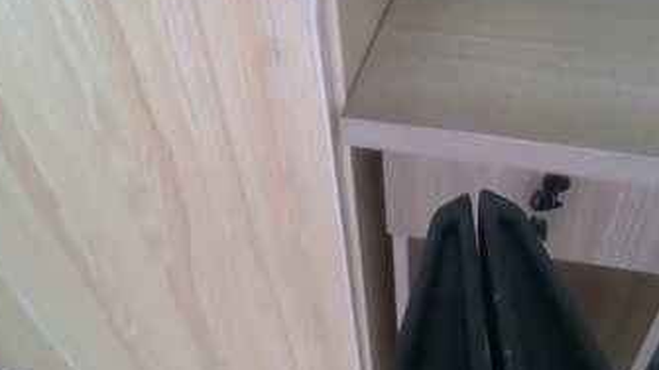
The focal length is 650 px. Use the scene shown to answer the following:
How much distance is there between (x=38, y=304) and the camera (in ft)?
2.738

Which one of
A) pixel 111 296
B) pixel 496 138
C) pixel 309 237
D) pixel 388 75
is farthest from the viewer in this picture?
pixel 111 296

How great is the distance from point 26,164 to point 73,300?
0.718 feet

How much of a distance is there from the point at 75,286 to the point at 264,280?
24.4cm

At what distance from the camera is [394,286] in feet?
2.468

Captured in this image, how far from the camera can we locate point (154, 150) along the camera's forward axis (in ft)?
1.953

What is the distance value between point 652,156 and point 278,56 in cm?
29.0

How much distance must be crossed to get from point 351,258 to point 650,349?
0.338 metres

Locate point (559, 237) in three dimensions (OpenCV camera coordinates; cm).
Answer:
(20.8, 4.7, 55.8)

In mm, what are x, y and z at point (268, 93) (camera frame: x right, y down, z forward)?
(-44, -70, 521)

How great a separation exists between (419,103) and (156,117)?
0.721 feet

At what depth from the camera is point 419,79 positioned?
55.0cm

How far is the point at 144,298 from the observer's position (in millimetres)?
764

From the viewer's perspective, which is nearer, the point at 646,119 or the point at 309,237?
the point at 646,119

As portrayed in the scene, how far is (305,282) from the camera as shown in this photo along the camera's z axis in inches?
26.53

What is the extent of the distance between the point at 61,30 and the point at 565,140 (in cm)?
39.4

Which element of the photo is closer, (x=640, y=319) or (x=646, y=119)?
(x=646, y=119)

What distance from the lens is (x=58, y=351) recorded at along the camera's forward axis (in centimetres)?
91.1

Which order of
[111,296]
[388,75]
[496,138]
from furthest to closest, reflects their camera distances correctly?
[111,296] → [388,75] → [496,138]

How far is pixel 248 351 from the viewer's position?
79.2 centimetres

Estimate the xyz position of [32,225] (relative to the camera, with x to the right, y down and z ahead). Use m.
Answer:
(-0.305, 0.045, 0.719)

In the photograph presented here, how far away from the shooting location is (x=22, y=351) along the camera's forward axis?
37.35 inches
